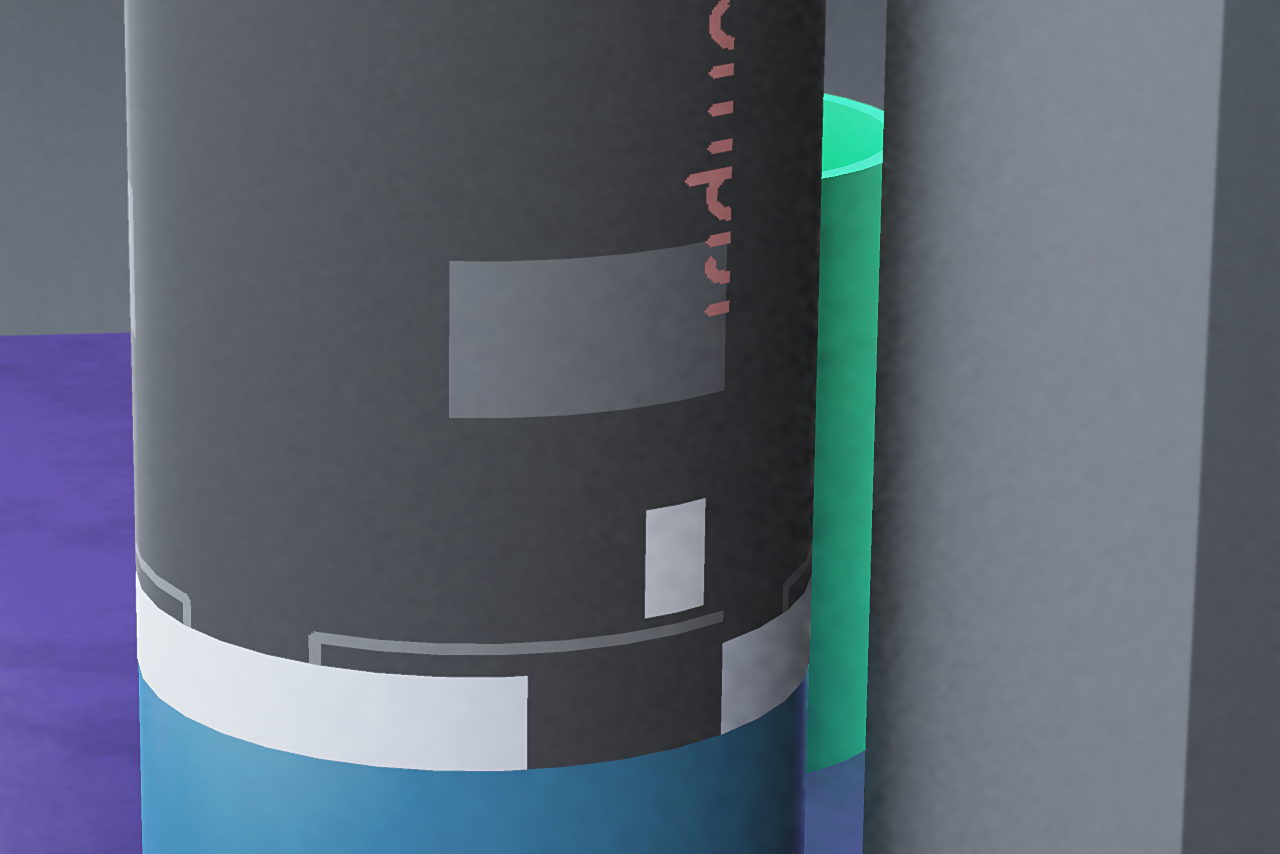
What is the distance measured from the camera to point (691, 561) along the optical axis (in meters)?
0.560

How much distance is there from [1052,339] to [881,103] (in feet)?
1.861

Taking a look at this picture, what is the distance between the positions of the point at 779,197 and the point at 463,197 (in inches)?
1.74

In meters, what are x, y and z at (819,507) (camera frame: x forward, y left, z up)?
(0.658, -0.026, -0.012)

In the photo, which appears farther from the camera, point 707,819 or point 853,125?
point 853,125

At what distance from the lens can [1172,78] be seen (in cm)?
38.9

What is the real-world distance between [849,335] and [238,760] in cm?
12.9

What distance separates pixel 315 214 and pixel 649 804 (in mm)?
86

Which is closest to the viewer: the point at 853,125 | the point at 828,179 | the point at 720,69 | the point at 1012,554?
the point at 1012,554

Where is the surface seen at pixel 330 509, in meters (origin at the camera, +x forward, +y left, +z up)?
(0.551, 0.037, -0.010)

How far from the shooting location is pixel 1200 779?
38.6 cm

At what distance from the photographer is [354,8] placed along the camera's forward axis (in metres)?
0.532

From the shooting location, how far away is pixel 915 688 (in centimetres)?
56.0

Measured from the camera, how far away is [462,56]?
532 mm

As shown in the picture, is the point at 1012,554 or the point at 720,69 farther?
the point at 720,69

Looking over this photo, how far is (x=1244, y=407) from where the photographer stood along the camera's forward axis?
377 mm

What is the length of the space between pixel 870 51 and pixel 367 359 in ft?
1.583

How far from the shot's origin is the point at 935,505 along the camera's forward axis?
1.773 ft

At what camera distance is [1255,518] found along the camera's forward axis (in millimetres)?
380

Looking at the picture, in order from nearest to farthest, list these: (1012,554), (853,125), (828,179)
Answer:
(1012,554) < (828,179) < (853,125)

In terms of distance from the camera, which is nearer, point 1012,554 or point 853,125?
point 1012,554

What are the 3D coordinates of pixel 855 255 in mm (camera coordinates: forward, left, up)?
(651, -31, 25)

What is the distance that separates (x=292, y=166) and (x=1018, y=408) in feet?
0.353
